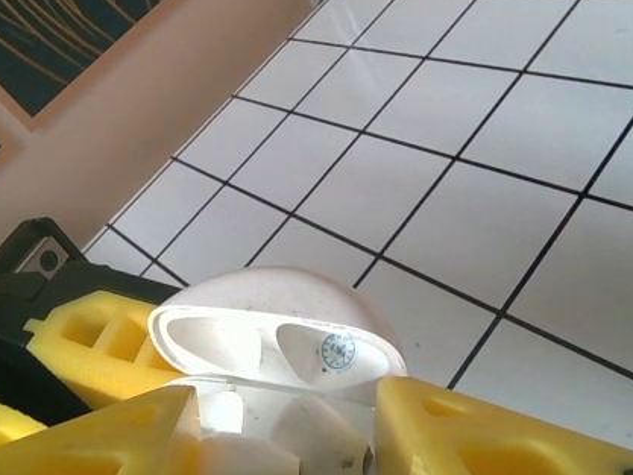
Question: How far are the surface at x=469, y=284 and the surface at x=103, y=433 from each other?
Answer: Approximately 34.8 cm

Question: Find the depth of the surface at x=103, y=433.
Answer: Approximately 7.4 cm

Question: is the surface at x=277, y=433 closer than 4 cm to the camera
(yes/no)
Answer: No

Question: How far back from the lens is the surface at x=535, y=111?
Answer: Approximately 46.4 cm

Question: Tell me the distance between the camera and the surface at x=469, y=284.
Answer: Approximately 39.8 cm

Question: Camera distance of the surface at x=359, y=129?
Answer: Approximately 54.1 cm

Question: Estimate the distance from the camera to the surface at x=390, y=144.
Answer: Approximately 51.1 cm

